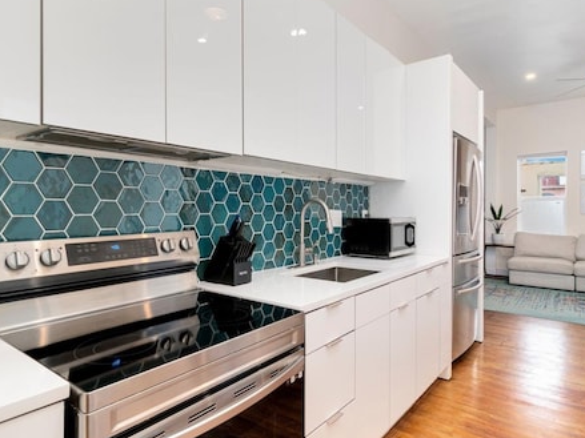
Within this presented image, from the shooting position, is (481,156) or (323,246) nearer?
(323,246)

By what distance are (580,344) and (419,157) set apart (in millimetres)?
2367

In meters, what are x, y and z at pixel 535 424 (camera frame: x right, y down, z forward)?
(1.37, 1.16, 2.24)

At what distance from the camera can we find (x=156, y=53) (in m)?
1.21

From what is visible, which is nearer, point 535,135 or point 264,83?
point 264,83

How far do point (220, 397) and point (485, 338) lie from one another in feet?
11.1

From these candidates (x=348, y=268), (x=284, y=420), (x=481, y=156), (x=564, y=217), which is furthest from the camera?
(x=564, y=217)

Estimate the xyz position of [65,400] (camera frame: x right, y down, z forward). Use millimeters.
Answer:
(-462, 369, 779)

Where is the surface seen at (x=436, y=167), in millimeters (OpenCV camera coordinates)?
(1028, -372, 2820)

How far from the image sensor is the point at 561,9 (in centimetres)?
356

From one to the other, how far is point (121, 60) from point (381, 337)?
5.23 feet

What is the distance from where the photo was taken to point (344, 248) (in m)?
2.84

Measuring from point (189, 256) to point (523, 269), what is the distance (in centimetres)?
583

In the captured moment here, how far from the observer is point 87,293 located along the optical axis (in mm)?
1259

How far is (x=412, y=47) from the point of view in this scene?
393 centimetres

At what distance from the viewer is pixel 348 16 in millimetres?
2866

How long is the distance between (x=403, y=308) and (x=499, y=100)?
565 centimetres

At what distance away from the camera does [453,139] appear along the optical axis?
2838 mm

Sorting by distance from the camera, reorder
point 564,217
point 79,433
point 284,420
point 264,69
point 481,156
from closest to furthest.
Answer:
point 79,433
point 284,420
point 264,69
point 481,156
point 564,217

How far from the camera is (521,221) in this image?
271 inches

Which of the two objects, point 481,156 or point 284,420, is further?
point 481,156

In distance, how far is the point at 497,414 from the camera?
2.33 m

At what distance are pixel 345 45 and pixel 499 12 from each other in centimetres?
232
